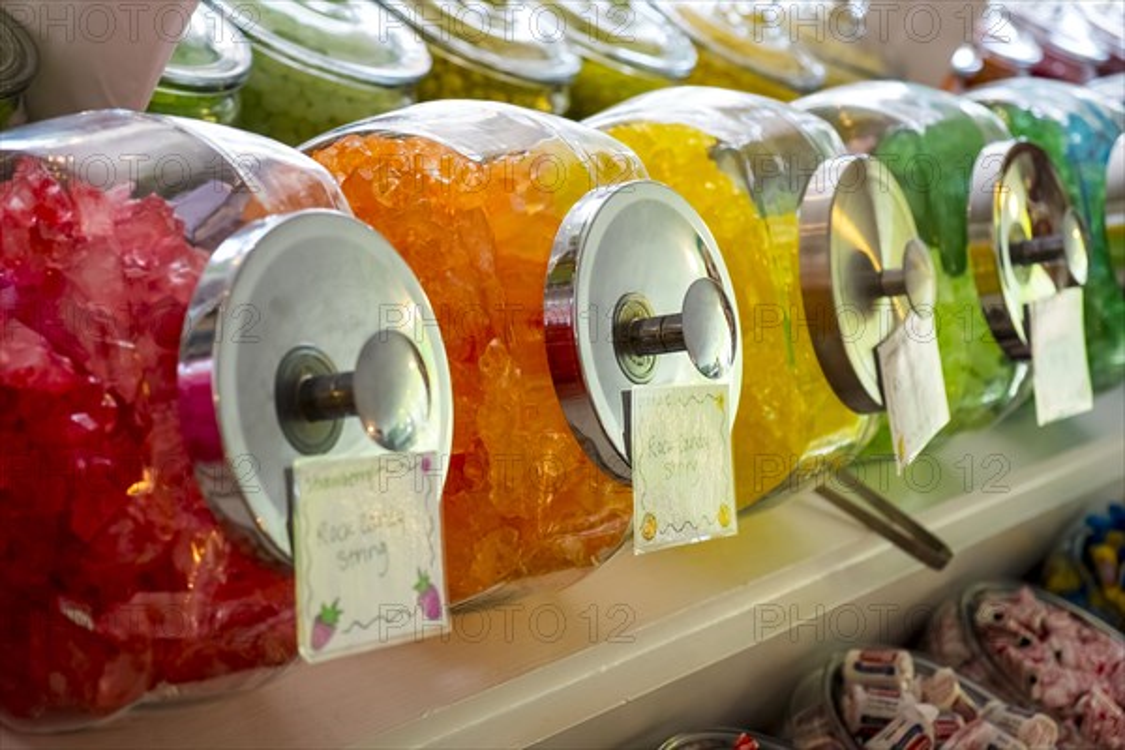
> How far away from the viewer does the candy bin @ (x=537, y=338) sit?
1053 millimeters
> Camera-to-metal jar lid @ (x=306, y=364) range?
885 millimeters
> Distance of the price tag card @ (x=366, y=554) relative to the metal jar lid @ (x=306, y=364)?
78 millimeters
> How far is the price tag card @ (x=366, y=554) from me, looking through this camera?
884 millimeters
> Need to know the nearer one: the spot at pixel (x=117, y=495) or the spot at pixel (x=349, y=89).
The spot at pixel (x=117, y=495)
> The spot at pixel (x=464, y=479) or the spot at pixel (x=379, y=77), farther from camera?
The spot at pixel (x=379, y=77)
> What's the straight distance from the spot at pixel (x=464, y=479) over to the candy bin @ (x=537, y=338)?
75 millimeters
